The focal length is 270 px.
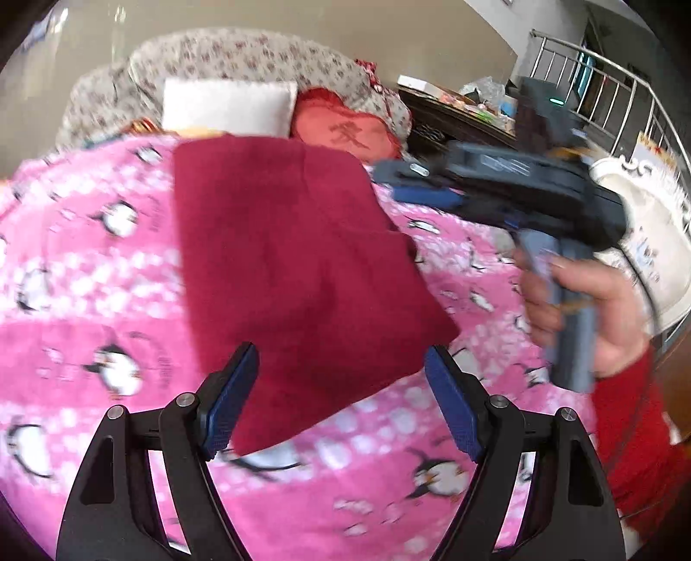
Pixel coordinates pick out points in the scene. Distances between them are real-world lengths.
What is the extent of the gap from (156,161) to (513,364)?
19.32 inches

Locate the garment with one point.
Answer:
(298, 276)

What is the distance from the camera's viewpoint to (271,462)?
132mm

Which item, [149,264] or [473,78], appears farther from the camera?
[473,78]

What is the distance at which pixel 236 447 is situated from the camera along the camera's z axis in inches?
4.82

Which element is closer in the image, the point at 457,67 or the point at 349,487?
the point at 349,487

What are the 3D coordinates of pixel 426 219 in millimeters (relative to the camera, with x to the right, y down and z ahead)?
(127, -95, 379)

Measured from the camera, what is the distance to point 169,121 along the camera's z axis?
1.668 ft

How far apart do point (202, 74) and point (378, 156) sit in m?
0.637

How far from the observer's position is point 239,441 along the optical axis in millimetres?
124

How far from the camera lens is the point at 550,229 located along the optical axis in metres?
0.117

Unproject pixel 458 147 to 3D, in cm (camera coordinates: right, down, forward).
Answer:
(5.8, -6.7, 11.1)

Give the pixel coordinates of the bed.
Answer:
(87,302)

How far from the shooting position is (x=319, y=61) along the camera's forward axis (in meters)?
0.696

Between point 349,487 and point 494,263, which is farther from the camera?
point 494,263

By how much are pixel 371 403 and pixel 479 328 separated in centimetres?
15.2

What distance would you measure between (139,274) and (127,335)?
0.052 m

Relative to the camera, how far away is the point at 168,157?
266 millimetres

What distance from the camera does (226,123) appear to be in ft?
1.840
